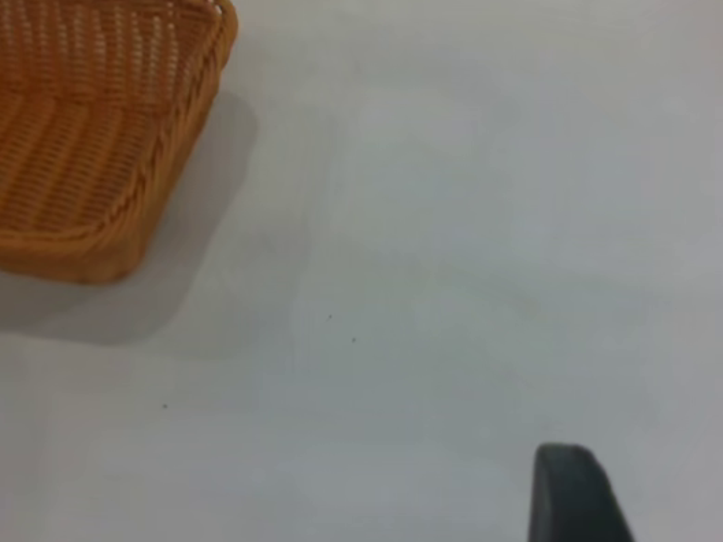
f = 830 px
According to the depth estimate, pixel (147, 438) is 44 cm from the camera.
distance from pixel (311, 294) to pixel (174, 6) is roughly 19 cm
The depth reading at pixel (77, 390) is 45 cm.
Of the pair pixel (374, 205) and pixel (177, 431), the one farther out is pixel (374, 205).
